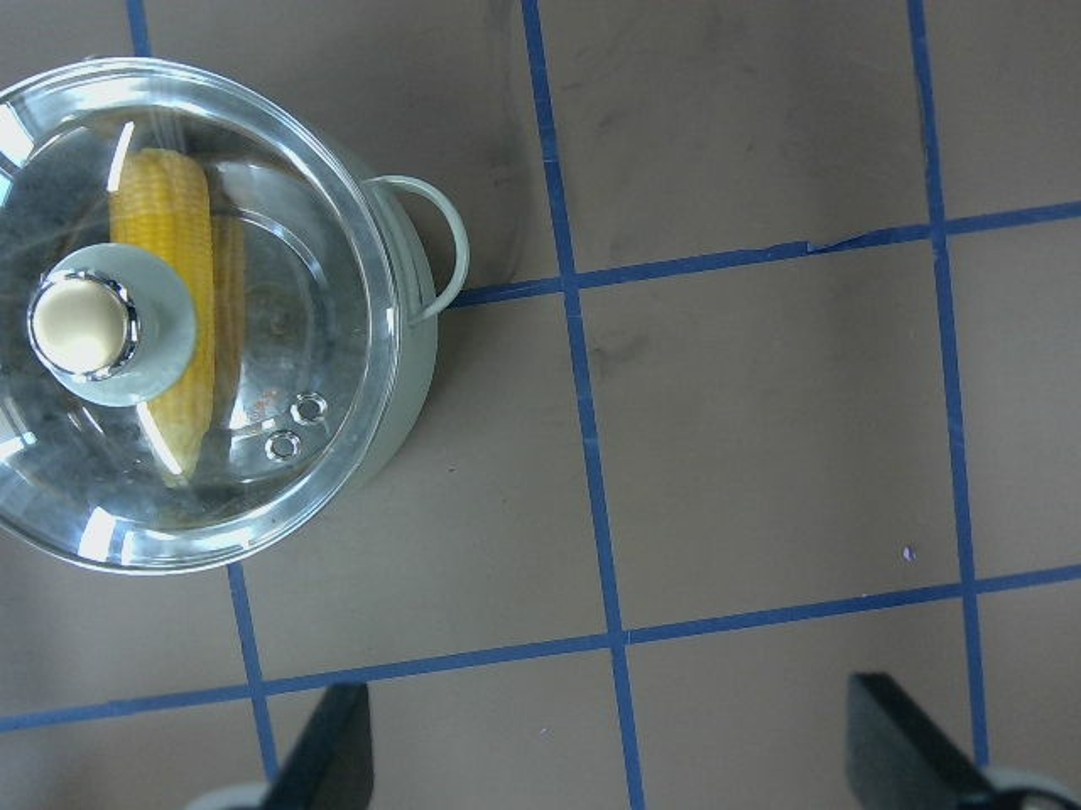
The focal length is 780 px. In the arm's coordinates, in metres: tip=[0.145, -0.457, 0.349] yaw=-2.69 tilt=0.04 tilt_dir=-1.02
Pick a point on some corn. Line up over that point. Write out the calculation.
Corn: pixel (159, 206)
Spot straight below the gripper: (567, 466)
Gap right in the picture ≈ -0.208 m
Gap up in the picture ≈ 0.152 m
Picture right, in the arm's axes = (cos(yaw), sin(yaw)) = (cos(-2.69), sin(-2.69)) = (-0.900, -0.436)
Picture up, in the arm's axes = (-sin(yaw), cos(yaw)) = (0.436, -0.900)
Move = gap right × picture right + gap up × picture up = -0.208 × (-0.900, -0.436) + 0.152 × (0.436, -0.900) = (0.253, -0.046) m
Goal = tip + move = (0.145, -0.457) + (0.253, -0.046) = (0.398, -0.503) m
Length of the move = √(0.253² + (-0.046)²) = 0.257 m
Lined up before the move (within 0.02 m)? 0.257 ≥ 0.02, so no
